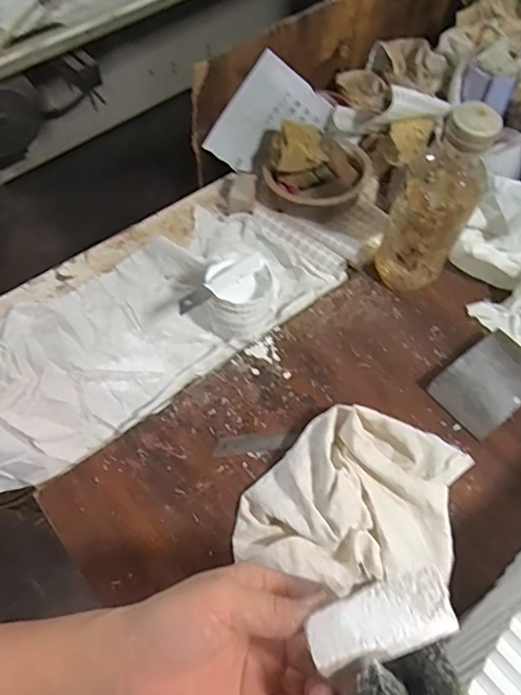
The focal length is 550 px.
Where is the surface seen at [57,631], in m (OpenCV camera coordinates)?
(-0.110, 0.154, 0.295)

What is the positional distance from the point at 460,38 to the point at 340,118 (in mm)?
200

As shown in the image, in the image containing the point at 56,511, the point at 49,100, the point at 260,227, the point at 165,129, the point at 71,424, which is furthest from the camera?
the point at 165,129

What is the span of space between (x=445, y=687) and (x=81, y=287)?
52.1cm

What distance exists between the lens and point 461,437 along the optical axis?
20.43 inches

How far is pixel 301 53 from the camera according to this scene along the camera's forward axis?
2.273ft

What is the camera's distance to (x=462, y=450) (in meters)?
0.507

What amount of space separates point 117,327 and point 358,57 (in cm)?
52.7

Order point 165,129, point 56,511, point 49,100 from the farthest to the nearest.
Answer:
point 165,129 → point 49,100 → point 56,511

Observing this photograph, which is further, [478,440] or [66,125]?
[66,125]

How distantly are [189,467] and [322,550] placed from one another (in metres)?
0.144

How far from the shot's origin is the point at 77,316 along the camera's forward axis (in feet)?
1.905

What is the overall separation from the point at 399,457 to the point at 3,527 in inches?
48.52

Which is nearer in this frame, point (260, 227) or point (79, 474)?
point (79, 474)

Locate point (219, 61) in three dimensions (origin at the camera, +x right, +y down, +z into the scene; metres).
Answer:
(-0.046, -0.316, 0.605)

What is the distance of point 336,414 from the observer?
48.7 centimetres

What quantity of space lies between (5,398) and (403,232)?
16.68 inches

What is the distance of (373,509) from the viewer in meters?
0.432

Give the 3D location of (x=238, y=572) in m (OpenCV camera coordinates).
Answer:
(-0.012, 0.126, 0.306)

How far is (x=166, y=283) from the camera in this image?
2.029 feet

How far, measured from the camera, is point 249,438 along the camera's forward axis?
1.679 ft

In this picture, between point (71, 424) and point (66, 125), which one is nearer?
point (71, 424)

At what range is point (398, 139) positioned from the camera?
2.218ft
